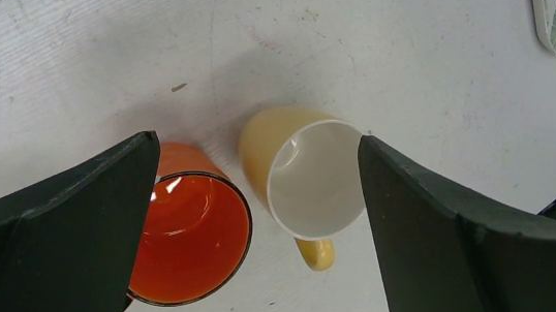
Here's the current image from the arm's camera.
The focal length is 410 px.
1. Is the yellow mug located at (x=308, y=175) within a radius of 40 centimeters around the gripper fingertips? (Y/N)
Y.
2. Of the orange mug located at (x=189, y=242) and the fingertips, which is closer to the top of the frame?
The fingertips.
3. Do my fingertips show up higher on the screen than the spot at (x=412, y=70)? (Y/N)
N.
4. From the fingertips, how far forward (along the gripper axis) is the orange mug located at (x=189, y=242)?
Approximately 2.8 centimeters.
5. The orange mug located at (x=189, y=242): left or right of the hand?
Left.
